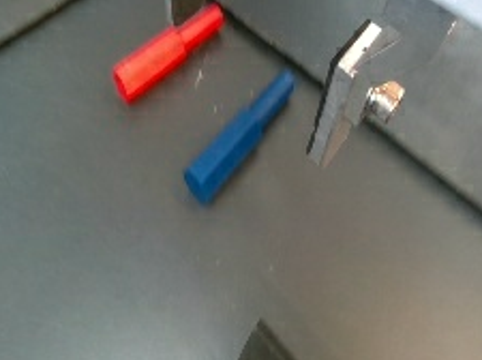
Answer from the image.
Query: To grasp the blue shaft at (211, 170), what opening width is needed? [cm]
Result: 2.2
Query: How long do you think the blue shaft at (211, 170) is? [cm]
Result: 10.1
Query: How far does the blue shaft at (211, 170) lie from the point of view of this shot? [cm]
Result: 20.8
